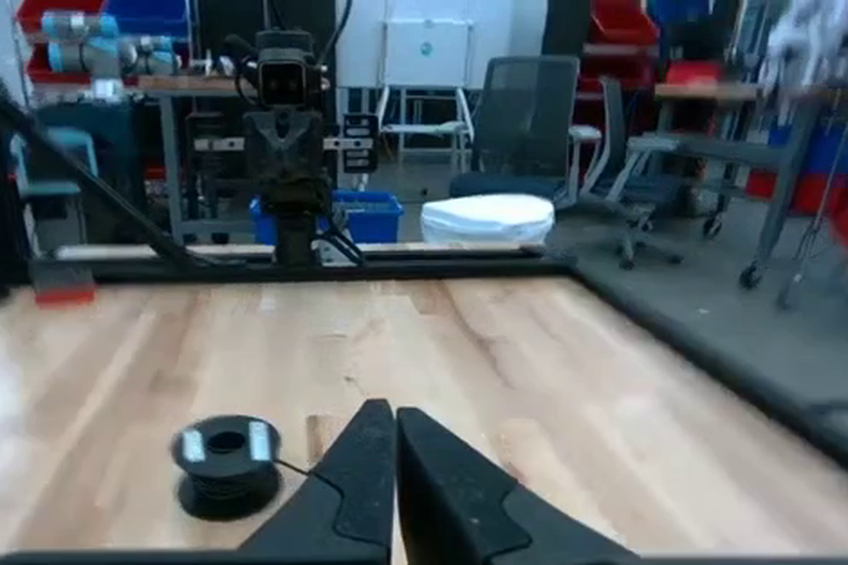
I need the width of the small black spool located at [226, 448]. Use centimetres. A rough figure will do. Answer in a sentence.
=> Measured across, the small black spool located at [226, 448] comes to 5cm.
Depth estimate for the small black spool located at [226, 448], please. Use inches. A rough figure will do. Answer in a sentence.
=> The camera sees the small black spool located at [226, 448] at a depth of 15in.
